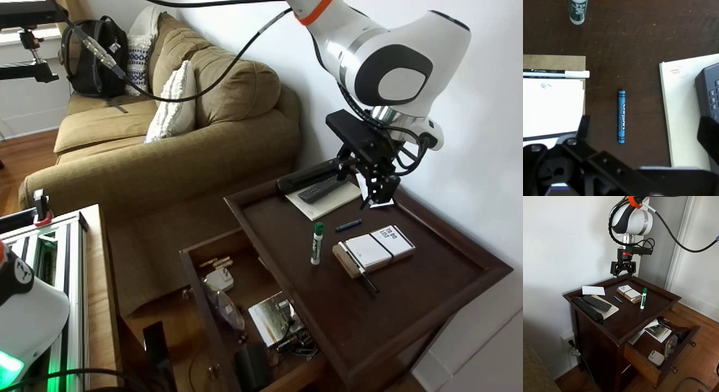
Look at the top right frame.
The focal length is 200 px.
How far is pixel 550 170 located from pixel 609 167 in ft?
0.135

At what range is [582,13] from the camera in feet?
0.700

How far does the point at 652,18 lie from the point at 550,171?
23.2cm

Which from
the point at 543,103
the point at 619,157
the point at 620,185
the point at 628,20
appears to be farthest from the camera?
the point at 619,157

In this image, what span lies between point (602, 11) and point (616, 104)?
12.2cm

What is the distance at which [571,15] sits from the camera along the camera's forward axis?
229mm

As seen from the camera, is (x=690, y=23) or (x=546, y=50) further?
(x=690, y=23)

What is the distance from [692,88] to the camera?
0.289 m

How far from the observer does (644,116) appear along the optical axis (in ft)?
0.938

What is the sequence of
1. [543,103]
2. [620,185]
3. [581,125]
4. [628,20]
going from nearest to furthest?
[620,185] < [581,125] < [543,103] < [628,20]

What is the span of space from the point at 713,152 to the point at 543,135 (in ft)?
0.597

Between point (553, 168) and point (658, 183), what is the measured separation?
5.9 cm

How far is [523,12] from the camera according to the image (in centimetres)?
23.2

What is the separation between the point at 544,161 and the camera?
0.099 metres

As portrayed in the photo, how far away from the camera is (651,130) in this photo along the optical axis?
29.1 centimetres

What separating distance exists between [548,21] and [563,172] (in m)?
0.195

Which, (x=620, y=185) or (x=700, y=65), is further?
(x=700, y=65)

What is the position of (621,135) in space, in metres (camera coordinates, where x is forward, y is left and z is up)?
(0.275, 0.000, -0.051)

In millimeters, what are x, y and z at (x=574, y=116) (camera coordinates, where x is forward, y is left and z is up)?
(240, 57, -23)

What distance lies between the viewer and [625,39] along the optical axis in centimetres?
26.5

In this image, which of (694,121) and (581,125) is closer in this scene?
(581,125)

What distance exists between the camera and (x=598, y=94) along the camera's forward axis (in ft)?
0.876

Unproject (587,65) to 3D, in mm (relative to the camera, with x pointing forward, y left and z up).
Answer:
(259, 43, 42)
